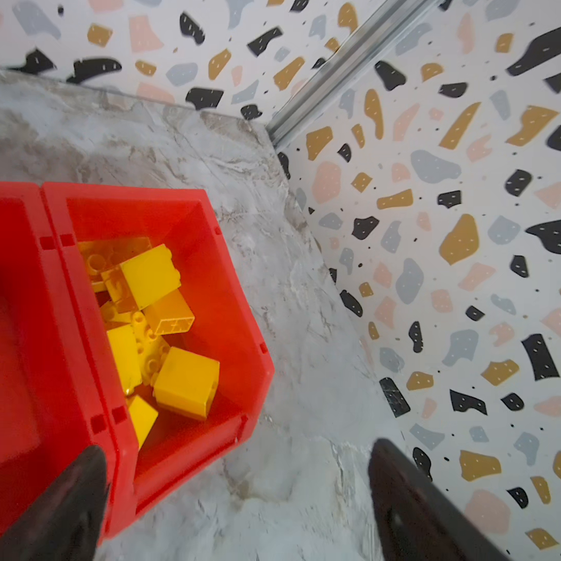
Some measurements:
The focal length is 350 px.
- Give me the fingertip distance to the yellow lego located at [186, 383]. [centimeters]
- About 15.5 centimeters.
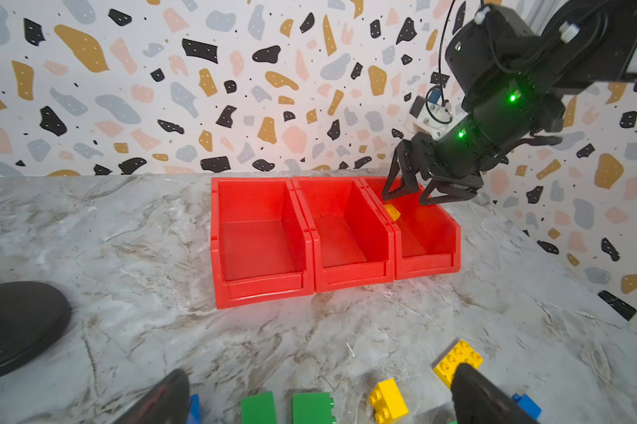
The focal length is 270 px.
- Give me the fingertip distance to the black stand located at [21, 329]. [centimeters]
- About 33.3 centimeters.
